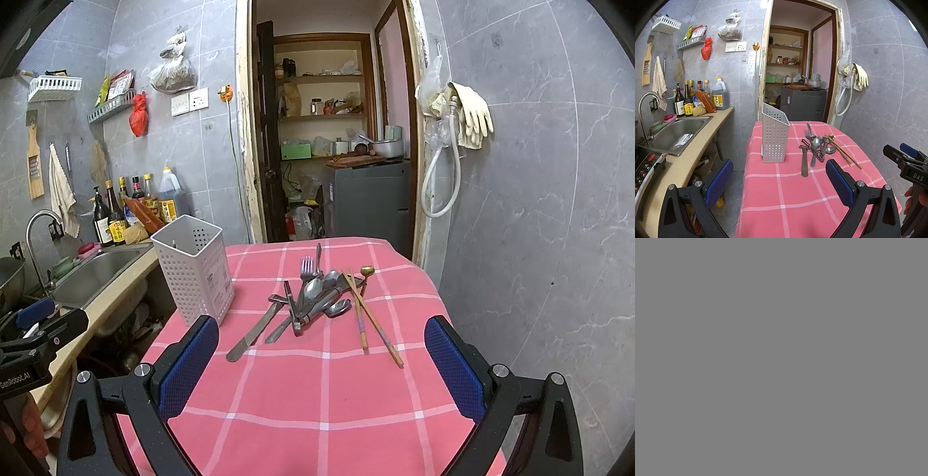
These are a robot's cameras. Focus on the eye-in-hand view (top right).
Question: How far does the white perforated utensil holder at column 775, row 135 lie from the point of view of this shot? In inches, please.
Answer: 12.1 in

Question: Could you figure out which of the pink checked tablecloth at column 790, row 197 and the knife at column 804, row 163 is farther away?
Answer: The knife

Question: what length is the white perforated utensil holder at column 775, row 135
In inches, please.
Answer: 7.2 in

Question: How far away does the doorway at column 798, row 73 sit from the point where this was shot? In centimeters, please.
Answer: 209.7 cm

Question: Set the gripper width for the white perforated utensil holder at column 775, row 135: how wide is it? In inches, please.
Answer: 2.8 in

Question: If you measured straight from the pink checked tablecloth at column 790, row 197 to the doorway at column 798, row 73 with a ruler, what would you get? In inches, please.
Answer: 89.9 in

